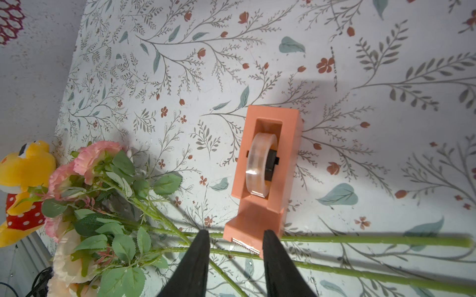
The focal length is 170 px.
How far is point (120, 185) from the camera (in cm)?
25.0
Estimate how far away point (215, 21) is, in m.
0.247
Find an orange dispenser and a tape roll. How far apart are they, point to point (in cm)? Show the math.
Orange dispenser: at (273, 125), depth ≈ 14.4 cm
Tape roll: at (265, 140), depth ≈ 12.9 cm
Difference across the image ≈ 1.6 cm
Depth difference = 14.4 − 12.9 = 1.5 cm
Total distance = √(difference across the image² + depth difference²) = √(1.6² + 1.5²) = 2.2 cm
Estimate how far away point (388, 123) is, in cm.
14.9
